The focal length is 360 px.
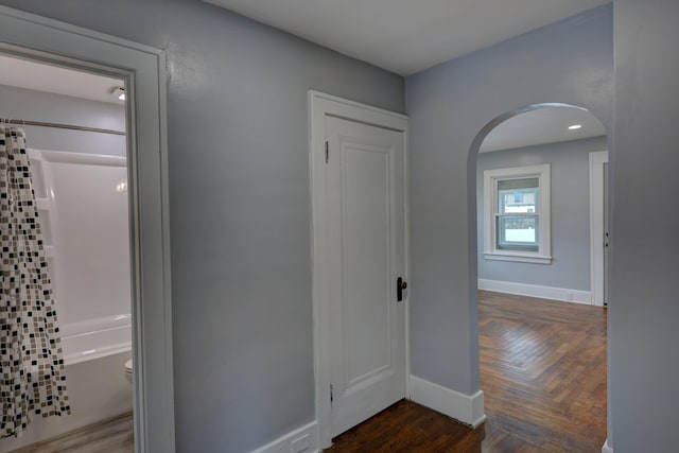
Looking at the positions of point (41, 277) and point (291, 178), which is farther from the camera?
point (41, 277)

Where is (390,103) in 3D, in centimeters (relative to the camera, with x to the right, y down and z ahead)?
(36, -87, 251)

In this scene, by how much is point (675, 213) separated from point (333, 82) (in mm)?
1740

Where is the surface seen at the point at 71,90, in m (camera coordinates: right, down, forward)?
(-2.05, -1.04, 2.73)

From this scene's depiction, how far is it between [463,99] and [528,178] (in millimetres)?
4028

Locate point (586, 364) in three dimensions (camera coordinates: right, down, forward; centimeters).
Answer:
(221, 124, 319)

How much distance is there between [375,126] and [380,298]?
1172mm

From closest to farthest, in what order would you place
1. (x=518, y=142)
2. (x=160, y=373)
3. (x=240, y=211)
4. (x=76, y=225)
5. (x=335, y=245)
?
(x=160, y=373) → (x=240, y=211) → (x=335, y=245) → (x=76, y=225) → (x=518, y=142)

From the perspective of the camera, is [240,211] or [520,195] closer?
[240,211]

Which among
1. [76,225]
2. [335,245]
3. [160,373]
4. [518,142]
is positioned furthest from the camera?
[518,142]

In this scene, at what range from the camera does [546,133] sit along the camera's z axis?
4.63 metres

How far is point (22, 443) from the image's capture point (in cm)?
225

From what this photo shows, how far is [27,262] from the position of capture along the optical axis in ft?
7.43

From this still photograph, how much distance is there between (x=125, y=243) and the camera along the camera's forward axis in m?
3.18

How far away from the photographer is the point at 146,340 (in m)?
1.46

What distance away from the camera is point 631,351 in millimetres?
1404

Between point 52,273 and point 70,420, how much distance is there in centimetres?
114

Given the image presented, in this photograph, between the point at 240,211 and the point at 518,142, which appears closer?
the point at 240,211

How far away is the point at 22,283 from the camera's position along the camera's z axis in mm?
2240

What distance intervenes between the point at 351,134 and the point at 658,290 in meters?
1.67

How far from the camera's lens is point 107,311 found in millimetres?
3090

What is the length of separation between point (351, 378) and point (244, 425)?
76cm

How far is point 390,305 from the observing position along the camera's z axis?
2.53 meters
